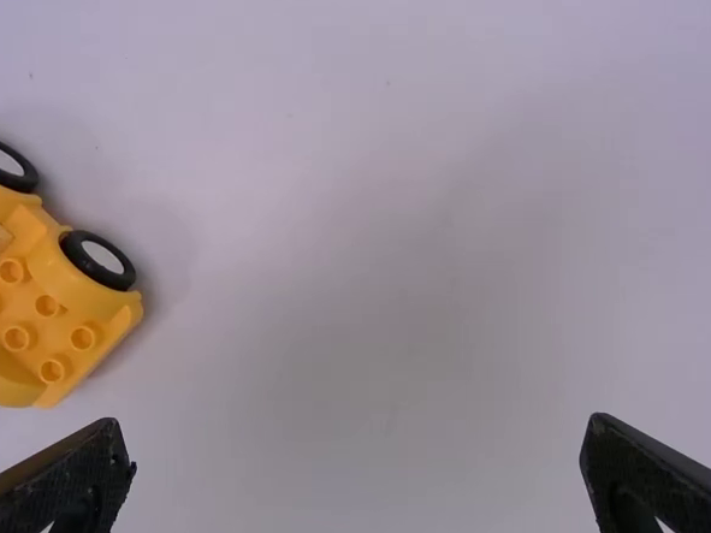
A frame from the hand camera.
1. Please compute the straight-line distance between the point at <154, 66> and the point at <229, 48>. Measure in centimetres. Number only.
2.8
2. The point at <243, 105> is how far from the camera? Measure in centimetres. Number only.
17.0
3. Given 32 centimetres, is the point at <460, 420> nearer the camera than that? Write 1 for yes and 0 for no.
1
